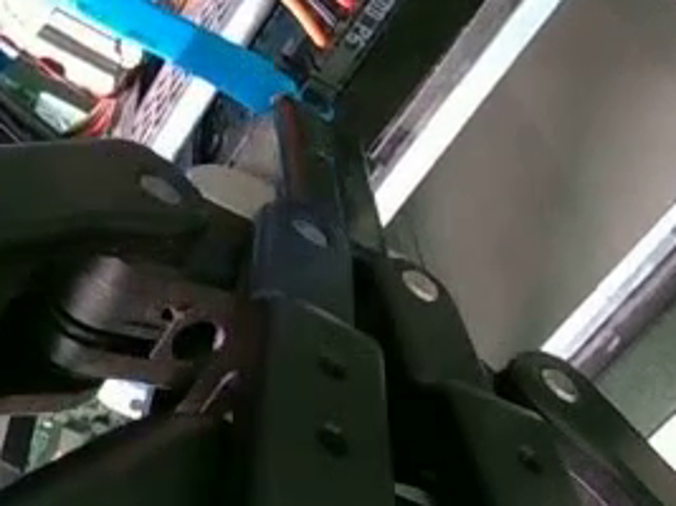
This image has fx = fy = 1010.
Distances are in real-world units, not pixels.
Q: So how far is point x=424, y=56 from point x=360, y=418?
A: Approximately 9.4 cm.
Q: As seen in the photo, which lies farther from the camera: point x=424, y=56 or point x=581, y=228?
A: Farther: point x=581, y=228
Q: If I'm looking through this camera, how far away is point x=396, y=355?
A: The depth is 11.5 cm.
Q: Range to point x=426, y=208?
A: It's about 31.5 cm away.
Q: Estimate depth: point x=24, y=120.
A: It's 25.9 cm away.
